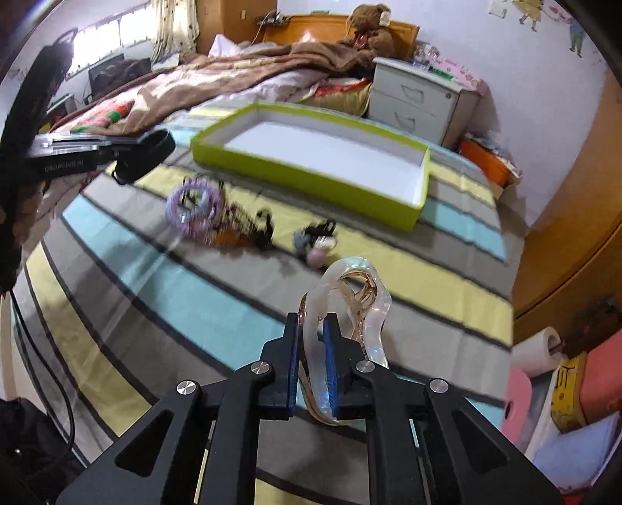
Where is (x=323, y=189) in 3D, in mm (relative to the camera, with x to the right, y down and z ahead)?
(14, -70, 226)

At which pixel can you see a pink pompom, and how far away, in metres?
[317,259], 0.183 metres

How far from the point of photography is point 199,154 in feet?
0.836

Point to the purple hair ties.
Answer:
[186, 205]

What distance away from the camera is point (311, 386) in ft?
0.339

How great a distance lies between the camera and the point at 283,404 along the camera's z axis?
0.217 feet

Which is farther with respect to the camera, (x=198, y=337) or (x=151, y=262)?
(x=151, y=262)

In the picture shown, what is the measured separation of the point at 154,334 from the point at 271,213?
0.149 metres

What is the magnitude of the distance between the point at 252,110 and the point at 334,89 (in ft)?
2.428

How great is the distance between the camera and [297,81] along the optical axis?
2.367ft

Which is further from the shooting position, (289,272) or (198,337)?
(289,272)

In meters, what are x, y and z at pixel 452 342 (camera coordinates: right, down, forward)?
(0.112, 0.064, 0.156)

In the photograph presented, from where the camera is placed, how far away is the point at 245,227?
19.3cm

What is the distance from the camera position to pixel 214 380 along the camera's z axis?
13.4cm

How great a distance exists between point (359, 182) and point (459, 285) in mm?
154

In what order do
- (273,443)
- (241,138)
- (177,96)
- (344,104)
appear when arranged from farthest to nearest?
(344,104) > (177,96) > (241,138) > (273,443)

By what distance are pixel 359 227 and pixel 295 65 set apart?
888mm

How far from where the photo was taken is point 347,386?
7.3 centimetres

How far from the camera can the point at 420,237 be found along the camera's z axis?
0.217m
